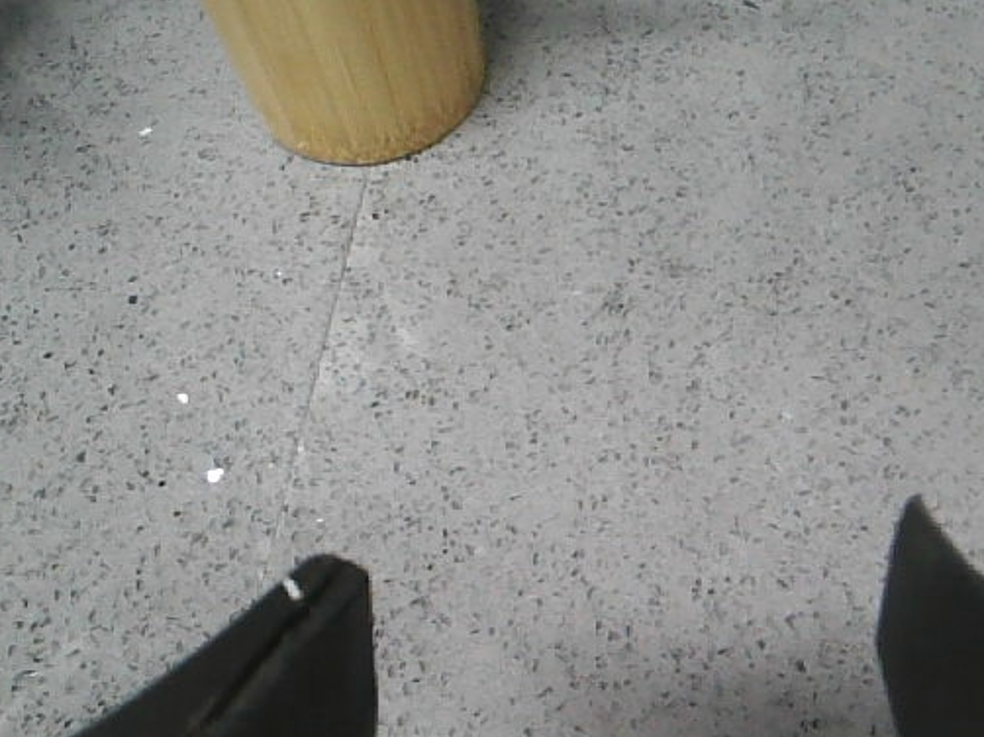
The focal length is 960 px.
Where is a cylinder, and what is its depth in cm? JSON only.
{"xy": [340, 4], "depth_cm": 26.3}
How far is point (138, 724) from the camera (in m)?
0.078
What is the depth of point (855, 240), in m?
0.295
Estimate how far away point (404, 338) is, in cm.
28.5
